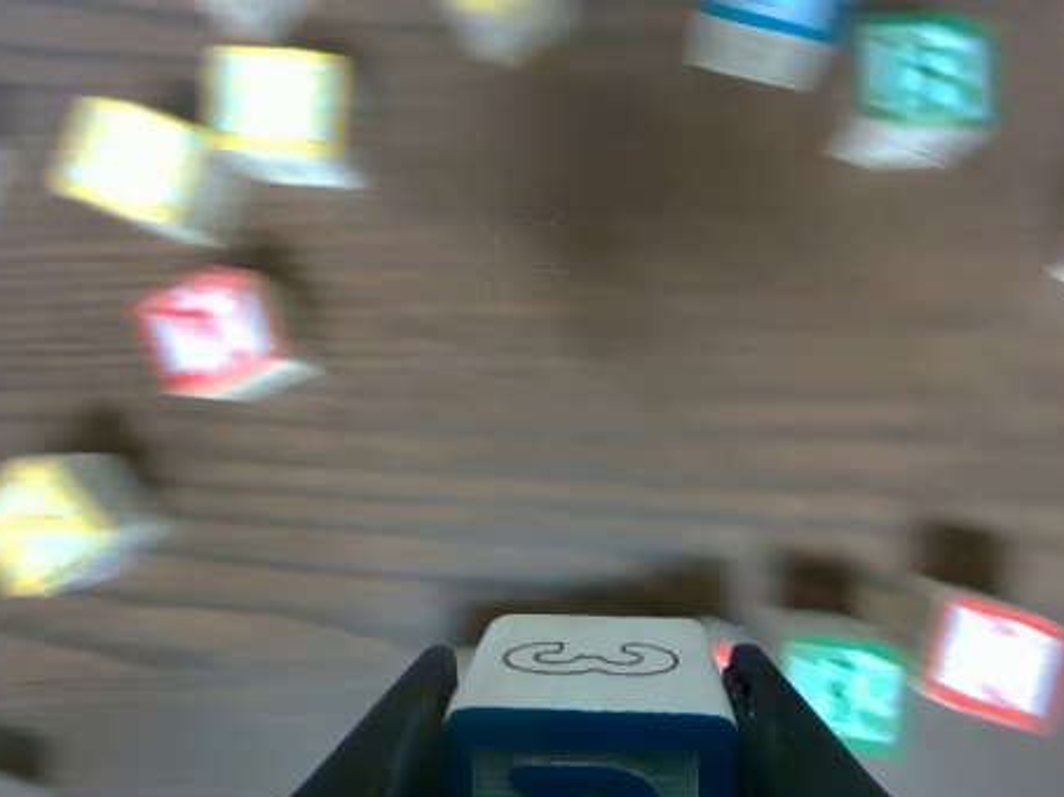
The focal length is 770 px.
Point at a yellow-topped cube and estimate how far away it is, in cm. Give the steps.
Location: (275, 85)
Opposite edges: (282, 182), (288, 48)
Size in pixels = √((288 − 282)² + (182 − 48)²) = 134 px
Real size ≈ 3.7 cm
Depth = focal length × real size / size in pixels = 770 × 3.7 / 134 = 21.3 cm
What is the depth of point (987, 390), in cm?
23.6
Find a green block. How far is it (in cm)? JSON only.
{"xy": [926, 78], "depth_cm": 20.8}
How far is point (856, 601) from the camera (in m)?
0.24
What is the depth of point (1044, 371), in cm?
23.6
